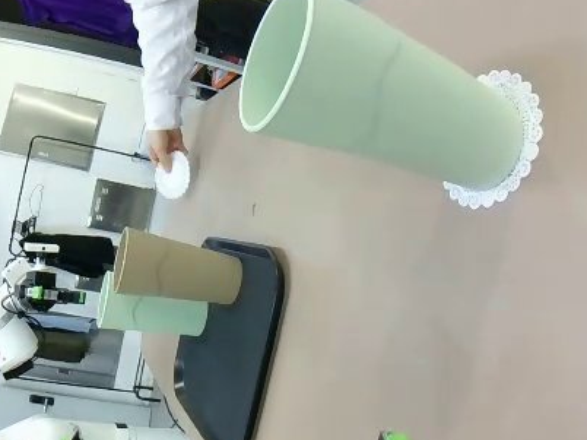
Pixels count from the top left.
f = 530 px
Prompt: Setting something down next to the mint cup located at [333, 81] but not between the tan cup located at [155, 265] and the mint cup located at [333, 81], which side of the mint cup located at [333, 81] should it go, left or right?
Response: right

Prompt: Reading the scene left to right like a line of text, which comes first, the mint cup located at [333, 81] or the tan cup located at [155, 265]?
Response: the tan cup

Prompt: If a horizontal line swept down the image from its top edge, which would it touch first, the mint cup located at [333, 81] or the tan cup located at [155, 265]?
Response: the mint cup

